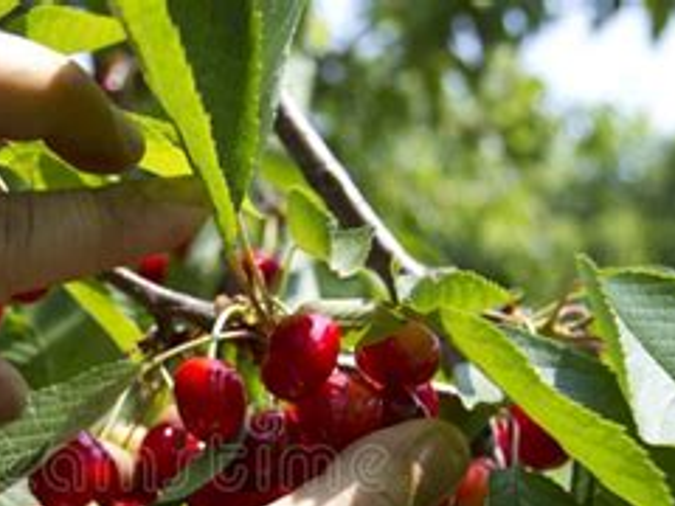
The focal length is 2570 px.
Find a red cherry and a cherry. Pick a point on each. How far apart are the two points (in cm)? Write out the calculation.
Red cherry: at (74, 476), depth ≈ 60.5 cm
Cherry: at (341, 411), depth ≈ 57.9 cm
Offset in the image plane ≈ 6.3 cm
Depth offset = 60.5 − 57.9 = 2.6 cm
Total distance = √(offset in the image plane² + depth offset²) = √(6.3² + 2.6²) = 6.8 cm
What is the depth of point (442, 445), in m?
0.567
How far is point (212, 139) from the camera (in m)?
0.524
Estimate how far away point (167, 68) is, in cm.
50.9
